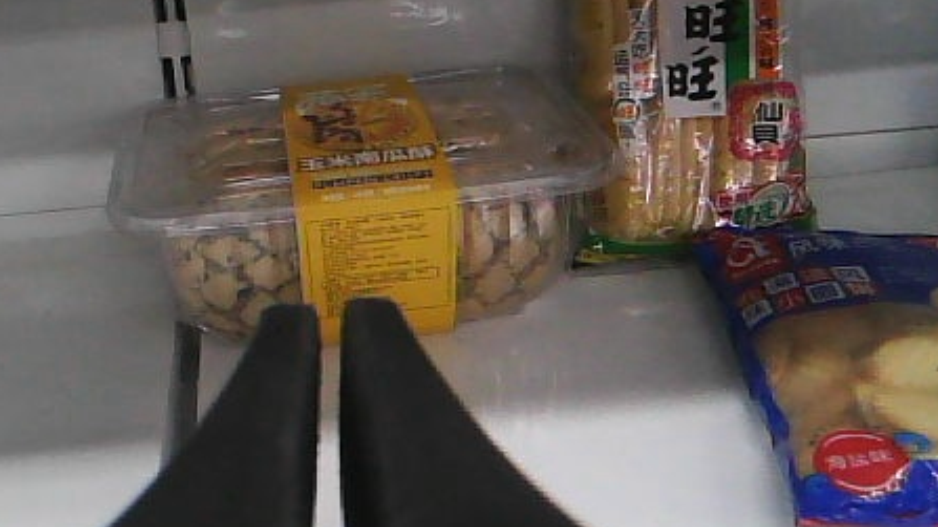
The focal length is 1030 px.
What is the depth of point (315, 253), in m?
0.469
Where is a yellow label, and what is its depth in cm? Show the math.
Position in the image: (372, 175)
Edge pixels: (296, 217), (457, 198)
Size in the image = √((457 − 296)² + (217 − 198)²) = 162 px
True size ≈ 7.2 cm
Depth = focal length × true size ÷ size in the image = 1030 × 7.2 ÷ 162 = 45.8 cm
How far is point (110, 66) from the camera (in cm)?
60.0
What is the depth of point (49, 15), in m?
0.586
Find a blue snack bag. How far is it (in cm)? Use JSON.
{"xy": [861, 332], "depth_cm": 43.0}
